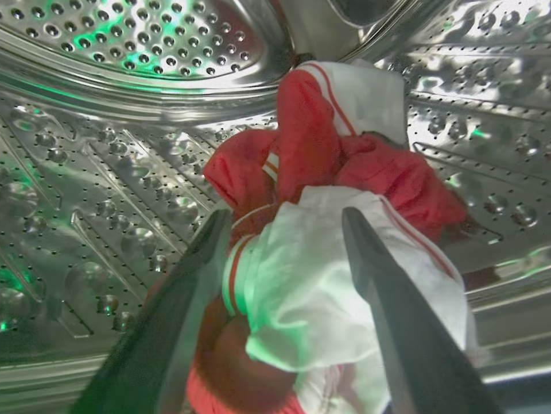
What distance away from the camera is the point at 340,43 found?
0.988ft

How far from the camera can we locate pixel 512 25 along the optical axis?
0.211 metres

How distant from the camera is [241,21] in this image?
28.2 centimetres

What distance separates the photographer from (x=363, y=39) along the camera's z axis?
298 mm

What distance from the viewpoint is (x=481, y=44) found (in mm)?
229

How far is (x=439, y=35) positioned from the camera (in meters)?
0.263

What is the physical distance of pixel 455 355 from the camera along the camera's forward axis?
56mm
